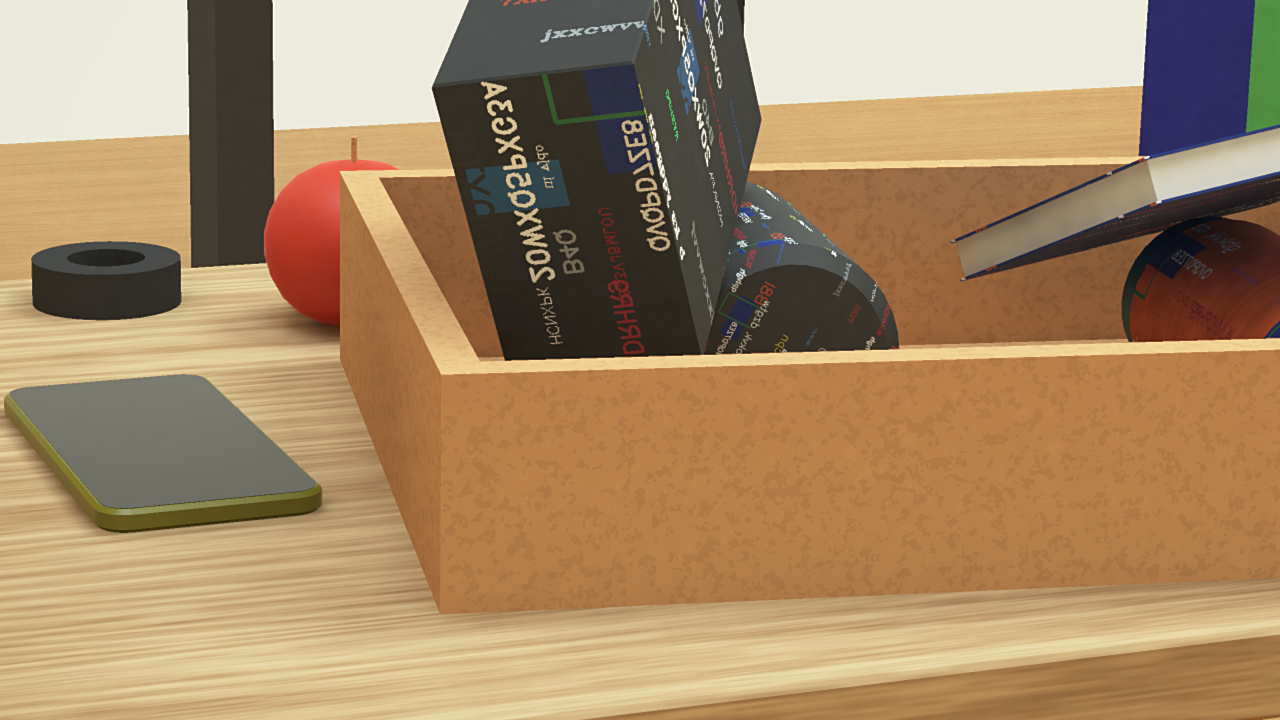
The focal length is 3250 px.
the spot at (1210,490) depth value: 101.8 cm
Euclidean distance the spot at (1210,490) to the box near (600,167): 21.6 cm
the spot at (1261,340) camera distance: 102.1 cm
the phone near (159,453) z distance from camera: 110.9 cm
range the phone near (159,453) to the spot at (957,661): 30.7 cm
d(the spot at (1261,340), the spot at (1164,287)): 15.7 cm
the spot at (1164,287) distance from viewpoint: 117.7 cm
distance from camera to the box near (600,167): 101.5 cm
